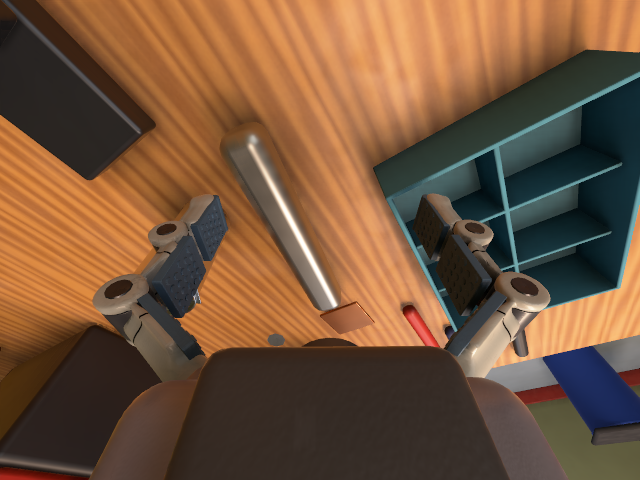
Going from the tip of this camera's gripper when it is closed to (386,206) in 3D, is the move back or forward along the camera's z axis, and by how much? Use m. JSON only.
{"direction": "forward", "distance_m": 0.065}

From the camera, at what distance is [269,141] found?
155 millimetres

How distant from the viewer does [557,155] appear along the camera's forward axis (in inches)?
6.83

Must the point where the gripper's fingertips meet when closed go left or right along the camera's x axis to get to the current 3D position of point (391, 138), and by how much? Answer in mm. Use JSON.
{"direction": "right", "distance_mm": 48}

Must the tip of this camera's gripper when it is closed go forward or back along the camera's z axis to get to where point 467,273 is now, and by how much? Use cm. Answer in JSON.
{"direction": "back", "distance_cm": 4.6}

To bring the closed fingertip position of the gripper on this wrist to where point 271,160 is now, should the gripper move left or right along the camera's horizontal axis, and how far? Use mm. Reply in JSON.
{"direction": "left", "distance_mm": 30}

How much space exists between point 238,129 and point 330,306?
16.9 cm

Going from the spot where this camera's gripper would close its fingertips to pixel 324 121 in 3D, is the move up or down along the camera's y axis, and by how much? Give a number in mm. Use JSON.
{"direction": "up", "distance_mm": 61}

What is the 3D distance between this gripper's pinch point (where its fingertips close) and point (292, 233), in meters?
0.049

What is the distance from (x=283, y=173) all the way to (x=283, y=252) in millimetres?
62

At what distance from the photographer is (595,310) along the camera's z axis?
0.299 meters

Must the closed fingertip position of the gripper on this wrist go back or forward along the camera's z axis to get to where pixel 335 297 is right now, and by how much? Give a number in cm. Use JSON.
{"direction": "forward", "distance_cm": 9.6}

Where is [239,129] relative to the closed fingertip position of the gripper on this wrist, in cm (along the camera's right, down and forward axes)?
(-4.7, -4.8, 0.6)

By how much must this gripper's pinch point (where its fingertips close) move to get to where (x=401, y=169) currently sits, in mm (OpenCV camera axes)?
(51, -29, 20)

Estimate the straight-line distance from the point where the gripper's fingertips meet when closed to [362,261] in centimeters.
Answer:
11.8

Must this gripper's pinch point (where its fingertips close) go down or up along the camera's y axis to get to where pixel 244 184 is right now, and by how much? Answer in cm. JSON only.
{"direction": "up", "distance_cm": 1.9}

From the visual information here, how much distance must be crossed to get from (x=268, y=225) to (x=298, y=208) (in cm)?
2.5

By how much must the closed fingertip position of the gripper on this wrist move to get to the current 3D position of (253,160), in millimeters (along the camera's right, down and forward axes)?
(-40, -31, 9)

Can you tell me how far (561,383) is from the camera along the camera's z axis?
186.3cm

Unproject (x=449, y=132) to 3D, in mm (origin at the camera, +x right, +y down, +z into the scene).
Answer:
(82, -68, 158)
